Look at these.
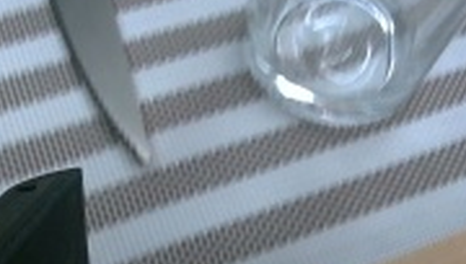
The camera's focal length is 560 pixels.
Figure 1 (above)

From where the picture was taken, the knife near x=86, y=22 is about 7.2 in away.
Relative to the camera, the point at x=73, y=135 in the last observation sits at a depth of 6.6 in.
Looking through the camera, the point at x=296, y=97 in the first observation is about 7.0 in away.
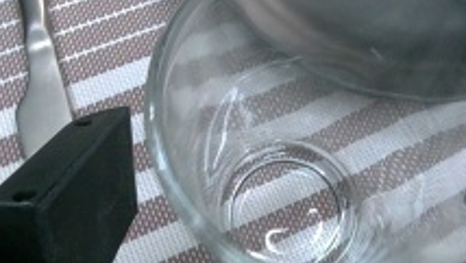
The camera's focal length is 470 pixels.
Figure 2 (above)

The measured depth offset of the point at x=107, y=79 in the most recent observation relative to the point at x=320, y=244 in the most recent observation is 1.0 in.
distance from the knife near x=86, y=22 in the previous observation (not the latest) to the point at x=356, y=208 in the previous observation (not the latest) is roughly 4.0 in
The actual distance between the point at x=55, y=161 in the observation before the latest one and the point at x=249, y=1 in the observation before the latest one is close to 3.2 in.
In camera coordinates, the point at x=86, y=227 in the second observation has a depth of 3.1 in.
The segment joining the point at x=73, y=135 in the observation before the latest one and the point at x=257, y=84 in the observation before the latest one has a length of 2.3 in.
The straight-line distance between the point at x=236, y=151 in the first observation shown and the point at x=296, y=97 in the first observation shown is 1.0 in.
